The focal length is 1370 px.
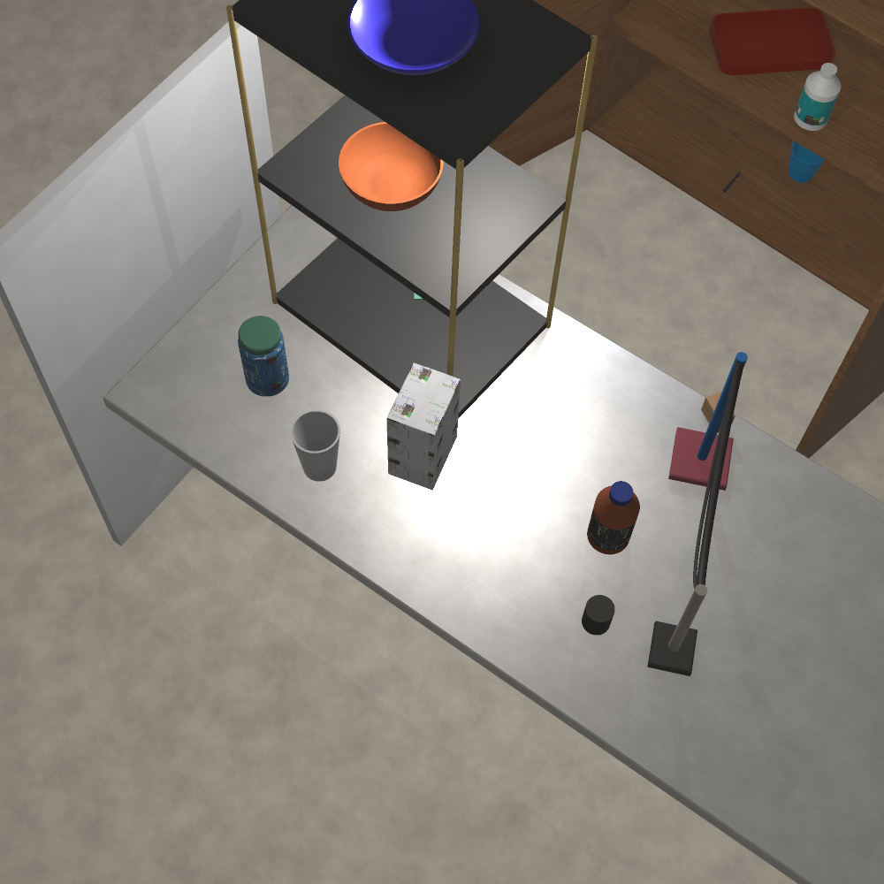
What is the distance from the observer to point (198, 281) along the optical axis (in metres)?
2.294

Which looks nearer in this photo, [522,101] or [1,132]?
[522,101]

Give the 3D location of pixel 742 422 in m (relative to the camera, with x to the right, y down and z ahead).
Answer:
(0.433, -0.029, 1.982)

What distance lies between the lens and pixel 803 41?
9.200 feet

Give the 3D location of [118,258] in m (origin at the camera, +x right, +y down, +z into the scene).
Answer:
(-0.482, -0.274, 2.049)

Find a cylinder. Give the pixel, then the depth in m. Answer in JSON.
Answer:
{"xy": [598, 614], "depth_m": 1.787}

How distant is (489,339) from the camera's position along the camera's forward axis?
6.630ft

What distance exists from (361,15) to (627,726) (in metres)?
0.932

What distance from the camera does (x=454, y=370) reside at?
199.4 cm

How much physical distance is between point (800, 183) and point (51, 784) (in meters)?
1.987

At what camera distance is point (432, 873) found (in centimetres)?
232.6

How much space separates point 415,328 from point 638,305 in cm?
97.5

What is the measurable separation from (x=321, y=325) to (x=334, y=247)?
14.4 cm

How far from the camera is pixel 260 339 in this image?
1883 millimetres

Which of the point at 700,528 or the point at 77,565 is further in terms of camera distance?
the point at 77,565

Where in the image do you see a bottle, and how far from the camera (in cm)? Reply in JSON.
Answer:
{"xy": [613, 518], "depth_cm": 179.2}

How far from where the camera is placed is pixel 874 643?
1826 mm

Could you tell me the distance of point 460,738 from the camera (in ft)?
7.996

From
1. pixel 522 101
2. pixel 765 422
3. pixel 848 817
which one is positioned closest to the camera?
pixel 522 101
